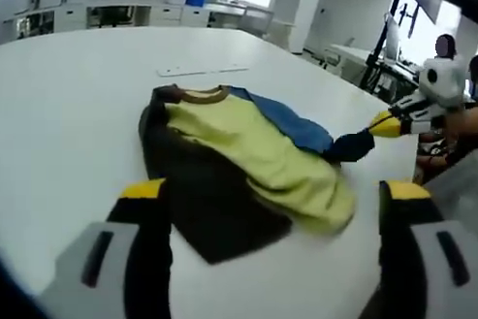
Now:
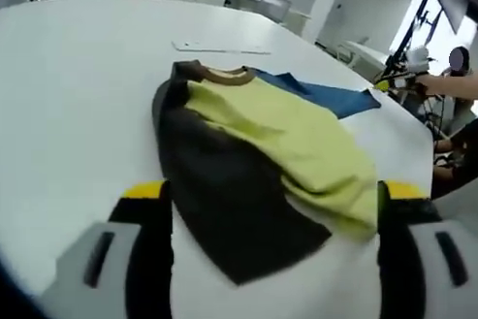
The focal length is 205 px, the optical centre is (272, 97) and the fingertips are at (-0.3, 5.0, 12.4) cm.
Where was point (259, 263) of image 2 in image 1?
[228, 246]
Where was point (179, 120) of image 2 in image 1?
[162, 137]
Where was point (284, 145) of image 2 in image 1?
[247, 152]
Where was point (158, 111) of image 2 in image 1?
[143, 131]
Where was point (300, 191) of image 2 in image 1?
[259, 189]
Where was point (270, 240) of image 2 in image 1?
[236, 229]
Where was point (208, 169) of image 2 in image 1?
[185, 173]
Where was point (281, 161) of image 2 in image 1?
[243, 165]
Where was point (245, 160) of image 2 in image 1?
[214, 165]
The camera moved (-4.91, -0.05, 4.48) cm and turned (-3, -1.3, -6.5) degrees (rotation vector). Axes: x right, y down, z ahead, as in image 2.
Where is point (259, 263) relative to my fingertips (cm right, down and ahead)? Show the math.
Same point in image 1: (228, 246)
Lens distortion: too large to triangulate
Depth ≈ 13.3 cm
Right of the camera ≈ -1.1 cm
Down from the camera ≈ 14.3 cm
Offset = (right, down, depth) − fingertips = (-1.1, 14.3, 13.3) − (-0.3, 5.0, 12.4) = (-0.8, 9.3, 0.9) cm
Is that point where the fingertips would close? no
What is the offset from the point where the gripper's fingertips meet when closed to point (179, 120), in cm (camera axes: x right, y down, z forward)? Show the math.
Same point in image 1: (162, 137)
Lens distortion: too large to triangulate
Depth ≈ 21.4 cm
Right of the camera ≈ -10.5 cm
Down from the camera ≈ 2.7 cm
Offset = (right, down, depth) − fingertips = (-10.5, 2.7, 21.4) − (-0.3, 5.0, 12.4) = (-10.2, -2.3, 9.0) cm
Is that point where the fingertips would close? no
